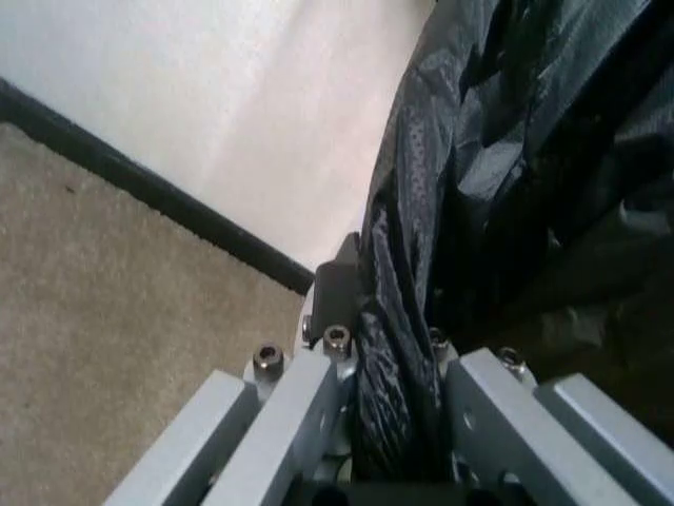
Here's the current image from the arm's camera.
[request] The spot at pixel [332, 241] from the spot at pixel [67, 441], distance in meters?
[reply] 0.365
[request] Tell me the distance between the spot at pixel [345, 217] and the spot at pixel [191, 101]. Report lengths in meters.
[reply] 0.228
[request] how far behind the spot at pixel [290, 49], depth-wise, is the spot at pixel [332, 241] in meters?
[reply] 0.197
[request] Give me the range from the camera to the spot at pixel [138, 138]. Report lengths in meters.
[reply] 0.416
